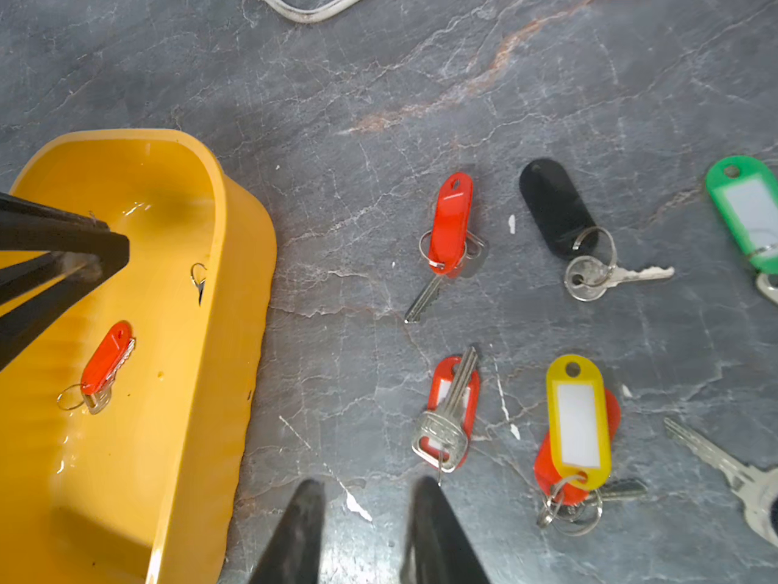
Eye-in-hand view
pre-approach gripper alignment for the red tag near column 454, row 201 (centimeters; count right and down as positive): (+4.1, -1.9)
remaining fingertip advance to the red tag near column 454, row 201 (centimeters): 13.0
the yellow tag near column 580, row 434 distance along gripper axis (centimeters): 5.7
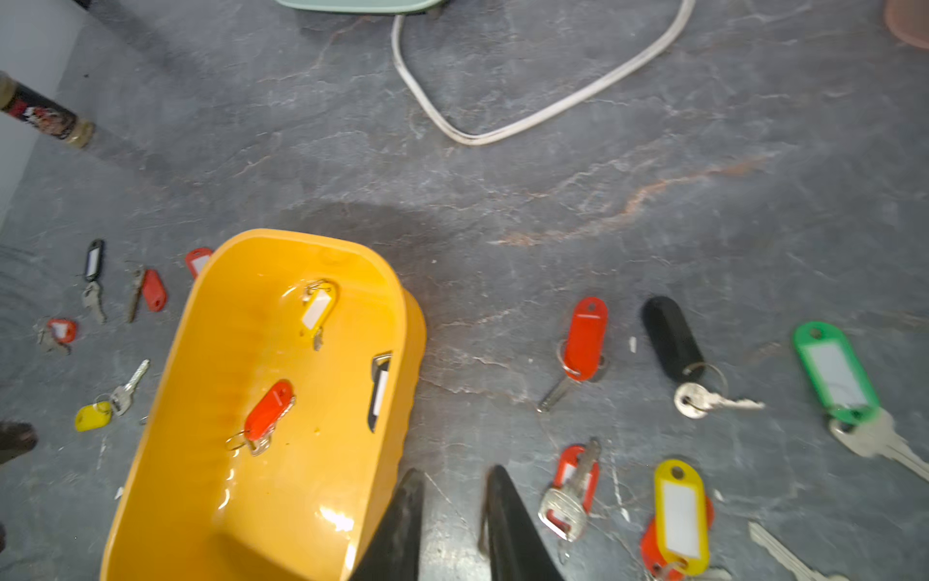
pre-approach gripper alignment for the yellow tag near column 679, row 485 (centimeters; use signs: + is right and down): (+12.0, +7.8)
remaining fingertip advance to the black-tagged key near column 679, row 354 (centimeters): 9.1
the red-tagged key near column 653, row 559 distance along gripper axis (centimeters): 3.3
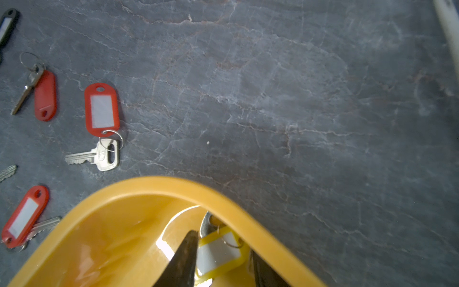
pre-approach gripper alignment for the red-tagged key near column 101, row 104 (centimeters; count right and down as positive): (-10.4, -5.5)
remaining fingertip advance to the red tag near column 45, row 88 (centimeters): 9.7
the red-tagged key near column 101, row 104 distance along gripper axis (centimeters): 6.9
